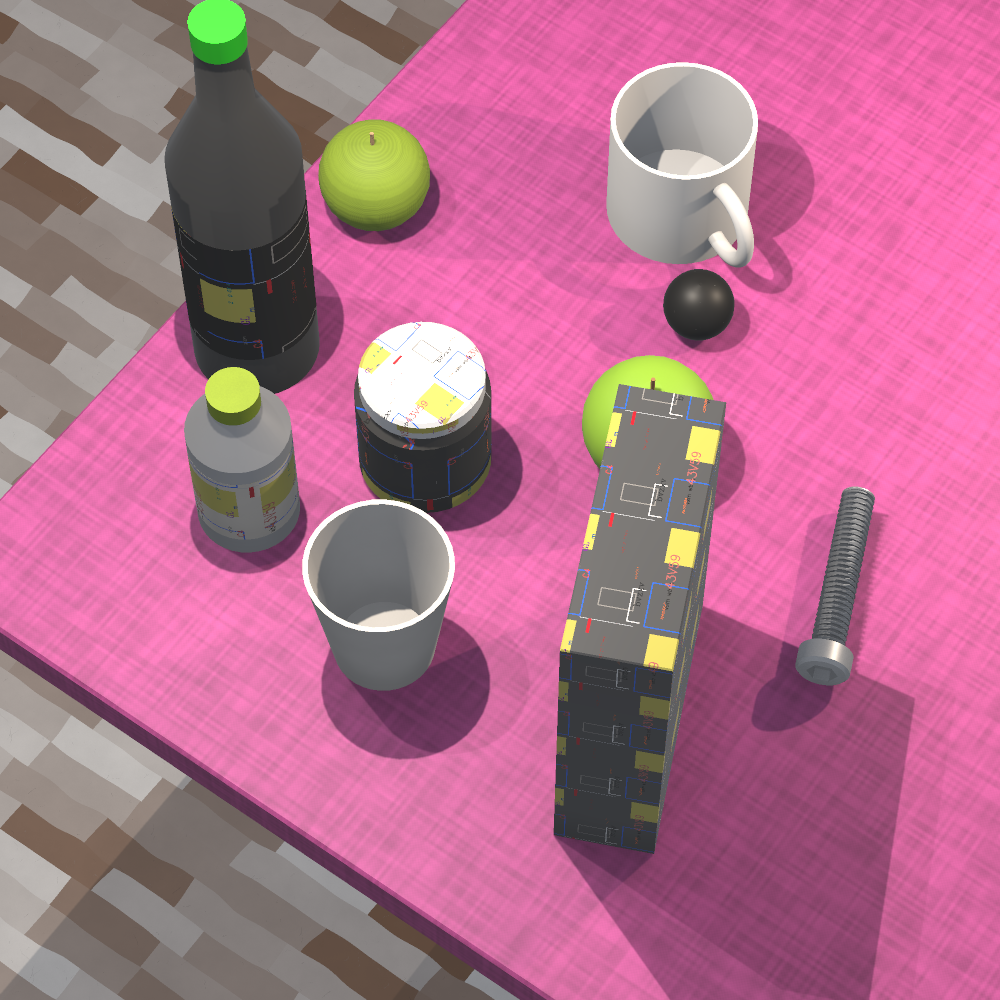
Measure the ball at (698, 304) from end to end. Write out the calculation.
Actual span ≈ 4.2 cm
Edge pixels: (674, 329), (723, 280)
Apparent span = √((723 − 674)² + (329 − 280)²) = 69 px
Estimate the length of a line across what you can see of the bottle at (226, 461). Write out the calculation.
Actual span ≈ 5.8 cm
Edge pixels: (190, 466), (293, 452)
Apparent span = √((293 − 190)² + (466 − 452)²) = 104 px
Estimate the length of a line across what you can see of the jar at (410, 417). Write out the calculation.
Actual span ≈ 7.6 cm
Edge pixels: (356, 419), (490, 415)
Apparent span = √((490 − 356)² + (419 − 415)²) = 134 px
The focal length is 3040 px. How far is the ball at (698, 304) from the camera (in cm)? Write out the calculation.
Depth = focal length × actual span / apparent span = 3040 × 4.2 / 69 = 185.0 cm
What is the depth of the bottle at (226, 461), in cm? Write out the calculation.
Depth = focal length × actual span / apparent span = 3040 × 5.8 / 104 = 169.5 cm
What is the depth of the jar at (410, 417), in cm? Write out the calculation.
Depth = focal length × actual span / apparent span = 3040 × 7.6 / 134 = 172.4 cm
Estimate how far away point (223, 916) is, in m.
2.487
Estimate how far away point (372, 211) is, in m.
1.838
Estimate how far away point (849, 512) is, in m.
1.747
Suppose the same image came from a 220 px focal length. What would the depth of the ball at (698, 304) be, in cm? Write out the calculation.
Depth = focal length × actual span / apparent span = 220 × 4.2 / 69 = 13.4 cm
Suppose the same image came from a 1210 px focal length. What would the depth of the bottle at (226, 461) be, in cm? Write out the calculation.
Depth = focal length × actual span / apparent span = 1210 × 5.8 / 104 = 67.5 cm
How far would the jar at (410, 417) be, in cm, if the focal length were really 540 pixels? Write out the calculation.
Depth = focal length × actual span / apparent span = 540 × 7.6 / 134 = 30.6 cm
